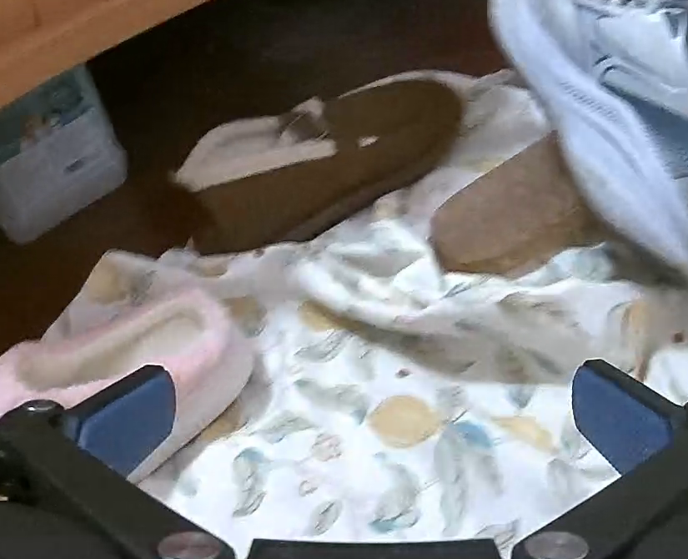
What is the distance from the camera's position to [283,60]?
72.2 cm

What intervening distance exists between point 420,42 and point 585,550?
0.697 metres

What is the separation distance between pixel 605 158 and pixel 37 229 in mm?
485

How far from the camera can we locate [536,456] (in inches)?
10.34

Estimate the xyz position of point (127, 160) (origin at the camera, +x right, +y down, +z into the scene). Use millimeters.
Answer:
(-225, -119, 607)

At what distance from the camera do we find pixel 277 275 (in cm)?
38.4

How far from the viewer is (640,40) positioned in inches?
10.70

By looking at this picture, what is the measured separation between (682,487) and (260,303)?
1.097 feet

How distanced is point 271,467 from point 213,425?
0.046 m

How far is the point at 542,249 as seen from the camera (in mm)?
362

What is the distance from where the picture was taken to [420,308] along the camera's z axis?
1.089 feet

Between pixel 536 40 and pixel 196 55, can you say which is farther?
pixel 196 55

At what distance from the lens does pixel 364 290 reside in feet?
1.177

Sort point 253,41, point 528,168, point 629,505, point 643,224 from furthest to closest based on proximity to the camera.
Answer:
1. point 253,41
2. point 528,168
3. point 643,224
4. point 629,505

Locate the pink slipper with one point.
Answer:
(130, 364)

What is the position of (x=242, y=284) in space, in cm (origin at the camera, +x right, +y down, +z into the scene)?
(-6.2, 0.4, 37.9)

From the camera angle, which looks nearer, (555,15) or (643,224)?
(643,224)

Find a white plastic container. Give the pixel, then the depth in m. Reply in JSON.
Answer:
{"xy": [47, 156], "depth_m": 0.501}

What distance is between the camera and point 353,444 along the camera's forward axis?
0.995 feet
